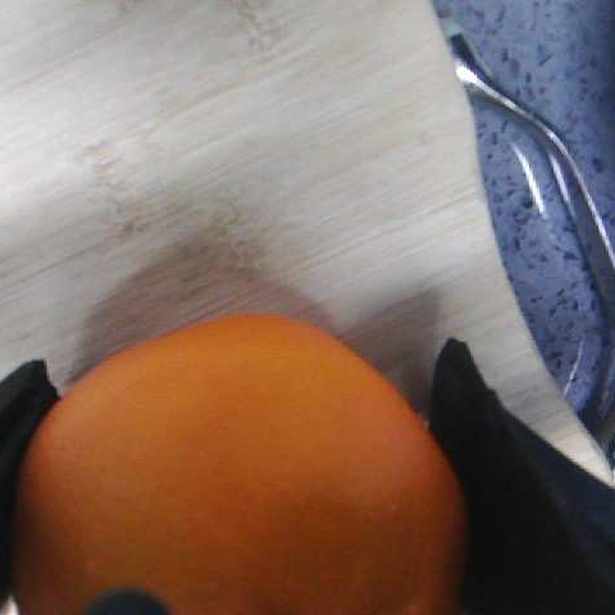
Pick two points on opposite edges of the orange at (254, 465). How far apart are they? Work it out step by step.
Physical size: about 6.3 cm
Opposite edges: (23, 465), (447, 465)
Size in the image = 447 - 23 = 424 px
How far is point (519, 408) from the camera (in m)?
0.134
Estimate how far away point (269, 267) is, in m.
0.127
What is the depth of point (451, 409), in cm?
10.8
